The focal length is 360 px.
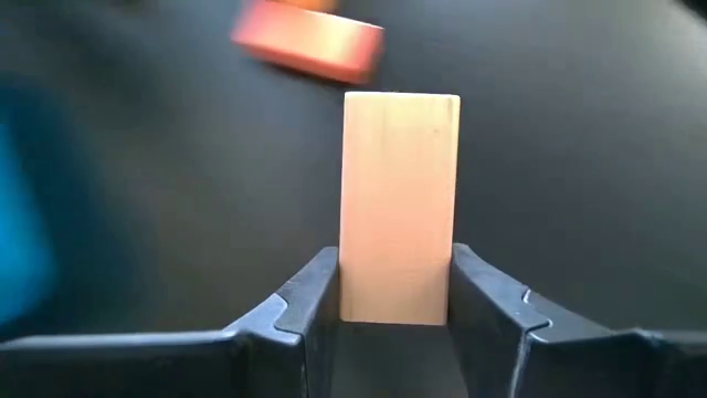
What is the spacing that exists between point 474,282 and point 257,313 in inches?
1.81

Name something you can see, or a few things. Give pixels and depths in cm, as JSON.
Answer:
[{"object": "tan bar", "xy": [400, 208], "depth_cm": 10.4}]

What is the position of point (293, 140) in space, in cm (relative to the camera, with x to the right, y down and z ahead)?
(-3.8, -3.3, 20.2)

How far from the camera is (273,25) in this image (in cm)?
19.6

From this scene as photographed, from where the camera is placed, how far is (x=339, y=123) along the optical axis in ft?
0.67

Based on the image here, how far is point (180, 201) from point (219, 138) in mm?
41

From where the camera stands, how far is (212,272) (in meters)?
0.19

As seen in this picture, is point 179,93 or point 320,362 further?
point 179,93

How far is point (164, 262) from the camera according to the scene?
0.19 meters

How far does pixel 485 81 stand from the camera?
203 millimetres

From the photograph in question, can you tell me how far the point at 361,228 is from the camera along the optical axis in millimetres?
104

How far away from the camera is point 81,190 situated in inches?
8.00

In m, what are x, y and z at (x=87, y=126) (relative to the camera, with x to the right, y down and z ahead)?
(-0.162, -0.043, 0.211)

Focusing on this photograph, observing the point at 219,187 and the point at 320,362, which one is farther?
the point at 219,187

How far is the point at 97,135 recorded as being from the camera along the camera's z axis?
0.686 feet

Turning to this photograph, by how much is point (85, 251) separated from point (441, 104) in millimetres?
206

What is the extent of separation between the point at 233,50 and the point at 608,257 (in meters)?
0.24

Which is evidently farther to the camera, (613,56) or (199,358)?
(613,56)
